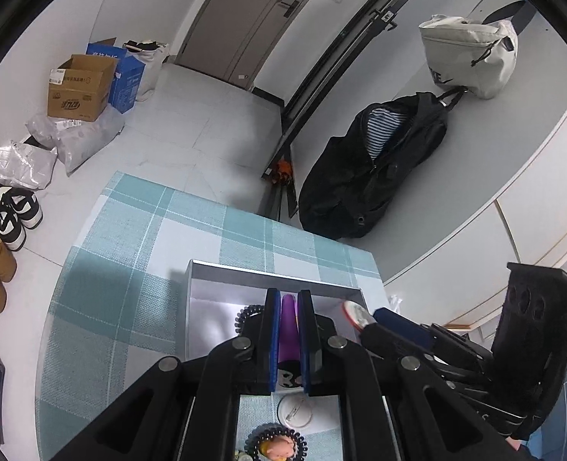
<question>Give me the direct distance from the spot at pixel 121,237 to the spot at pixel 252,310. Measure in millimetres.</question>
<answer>154 mm</answer>
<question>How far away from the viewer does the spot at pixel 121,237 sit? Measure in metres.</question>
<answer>0.199 m</answer>
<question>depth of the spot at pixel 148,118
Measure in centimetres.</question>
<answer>101.7 cm</answer>
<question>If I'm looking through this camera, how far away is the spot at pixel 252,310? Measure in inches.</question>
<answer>8.8 in</answer>
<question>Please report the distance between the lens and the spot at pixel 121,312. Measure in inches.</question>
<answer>6.2 in</answer>
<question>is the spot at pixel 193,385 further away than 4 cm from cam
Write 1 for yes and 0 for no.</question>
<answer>1</answer>
